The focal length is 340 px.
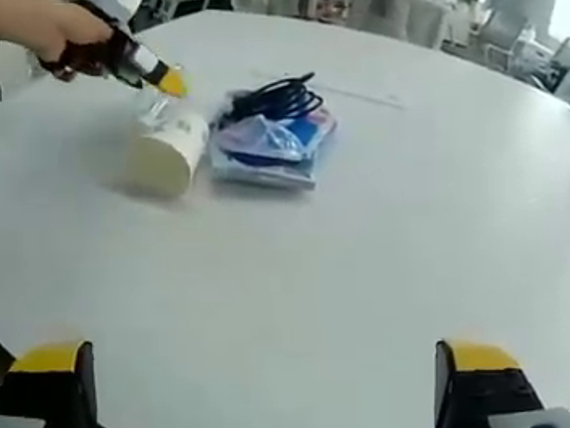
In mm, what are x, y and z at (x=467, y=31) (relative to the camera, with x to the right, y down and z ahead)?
(1696, -1622, 2456)

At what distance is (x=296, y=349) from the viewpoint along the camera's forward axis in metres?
0.219

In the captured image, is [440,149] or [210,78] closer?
[440,149]

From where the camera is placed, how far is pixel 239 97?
0.451 metres

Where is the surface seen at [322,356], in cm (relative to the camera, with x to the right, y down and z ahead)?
(2.6, 9.7, 21.7)

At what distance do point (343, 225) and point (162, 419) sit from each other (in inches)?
8.79

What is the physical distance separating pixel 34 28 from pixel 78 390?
1.048 ft

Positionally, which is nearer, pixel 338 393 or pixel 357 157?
pixel 338 393

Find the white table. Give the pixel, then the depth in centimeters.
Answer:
(420,238), 30.9 centimeters

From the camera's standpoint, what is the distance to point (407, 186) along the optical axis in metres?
0.370

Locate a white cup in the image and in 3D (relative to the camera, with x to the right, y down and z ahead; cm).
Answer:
(168, 152), at (-10.5, -5.5, 29.3)

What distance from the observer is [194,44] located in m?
0.729

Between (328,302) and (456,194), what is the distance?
22.5 cm

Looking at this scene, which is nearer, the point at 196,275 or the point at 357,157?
the point at 196,275

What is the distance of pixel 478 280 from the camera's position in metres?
0.274

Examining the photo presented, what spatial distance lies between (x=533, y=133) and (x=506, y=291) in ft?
1.601

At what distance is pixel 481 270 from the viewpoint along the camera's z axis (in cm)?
28.3

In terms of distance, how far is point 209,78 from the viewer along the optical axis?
55.9 cm

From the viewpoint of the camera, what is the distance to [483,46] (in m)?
2.109
